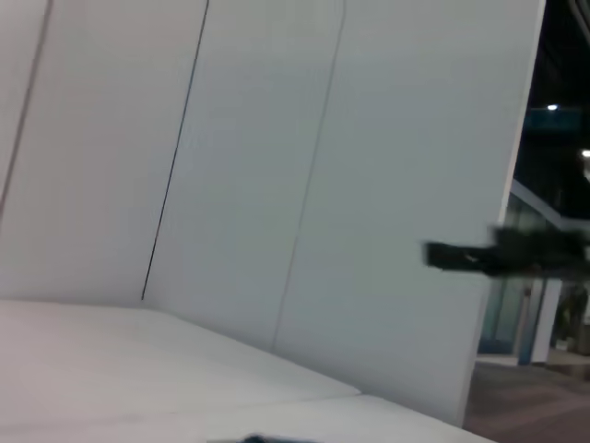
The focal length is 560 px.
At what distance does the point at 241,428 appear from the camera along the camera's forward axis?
58.3 centimetres

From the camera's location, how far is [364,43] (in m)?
1.163

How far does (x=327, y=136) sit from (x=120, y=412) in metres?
0.744

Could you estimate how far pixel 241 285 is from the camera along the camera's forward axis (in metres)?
1.206

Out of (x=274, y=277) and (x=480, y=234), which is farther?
(x=274, y=277)

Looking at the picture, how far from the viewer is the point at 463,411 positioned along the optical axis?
864 millimetres

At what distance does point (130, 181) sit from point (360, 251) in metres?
0.556

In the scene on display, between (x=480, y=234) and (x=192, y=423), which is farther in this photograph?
(x=480, y=234)

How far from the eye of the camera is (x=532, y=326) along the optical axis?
524.9 centimetres

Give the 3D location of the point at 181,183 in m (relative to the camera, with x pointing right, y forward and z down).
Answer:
(-0.256, 1.335, -0.098)

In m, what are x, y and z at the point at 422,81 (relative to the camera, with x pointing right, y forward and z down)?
(0.248, 1.048, -0.265)

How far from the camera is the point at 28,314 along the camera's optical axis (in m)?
0.970

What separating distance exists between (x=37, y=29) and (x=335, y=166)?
62.2 centimetres

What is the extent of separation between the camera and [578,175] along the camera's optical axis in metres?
5.868

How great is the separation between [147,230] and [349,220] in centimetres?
50.7

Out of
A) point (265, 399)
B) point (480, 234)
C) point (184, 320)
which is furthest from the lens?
point (184, 320)

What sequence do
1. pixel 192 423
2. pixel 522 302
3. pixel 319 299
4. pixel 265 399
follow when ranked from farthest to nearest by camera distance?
pixel 522 302 > pixel 319 299 > pixel 265 399 > pixel 192 423

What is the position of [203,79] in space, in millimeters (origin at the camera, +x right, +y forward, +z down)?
(-204, 1343, -345)

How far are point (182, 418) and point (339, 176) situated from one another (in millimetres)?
646

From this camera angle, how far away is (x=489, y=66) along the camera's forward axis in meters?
0.962

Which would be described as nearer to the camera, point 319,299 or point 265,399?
point 265,399

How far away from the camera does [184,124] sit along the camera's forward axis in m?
1.357

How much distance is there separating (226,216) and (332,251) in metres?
0.295
